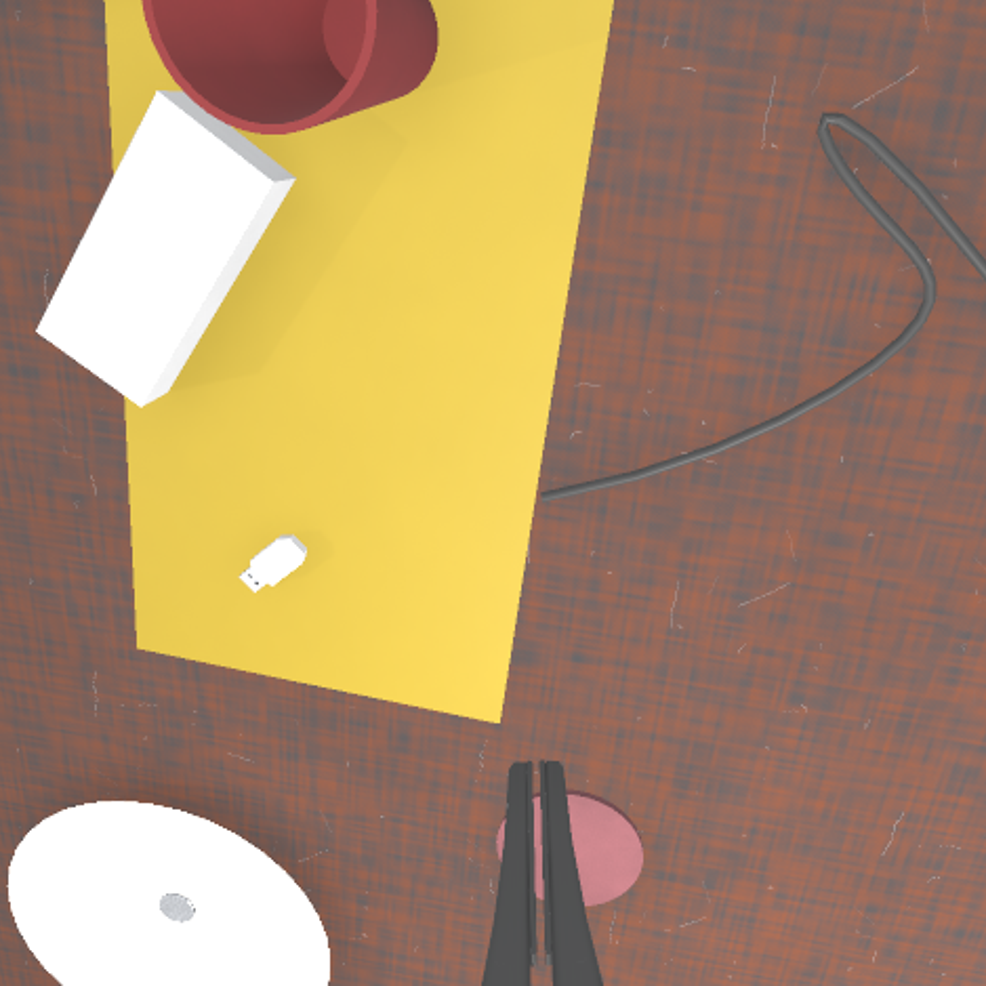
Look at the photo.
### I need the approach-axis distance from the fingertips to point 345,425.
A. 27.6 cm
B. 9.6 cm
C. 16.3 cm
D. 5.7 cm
A. 27.6 cm

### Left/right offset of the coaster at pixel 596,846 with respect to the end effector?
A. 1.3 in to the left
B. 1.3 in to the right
B. 1.3 in to the right

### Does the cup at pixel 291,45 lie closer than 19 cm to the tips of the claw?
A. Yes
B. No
B. No

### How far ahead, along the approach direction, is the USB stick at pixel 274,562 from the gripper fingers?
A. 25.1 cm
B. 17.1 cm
A. 25.1 cm

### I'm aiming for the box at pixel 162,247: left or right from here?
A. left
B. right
A. left

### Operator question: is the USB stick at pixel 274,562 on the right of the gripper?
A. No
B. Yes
A. No

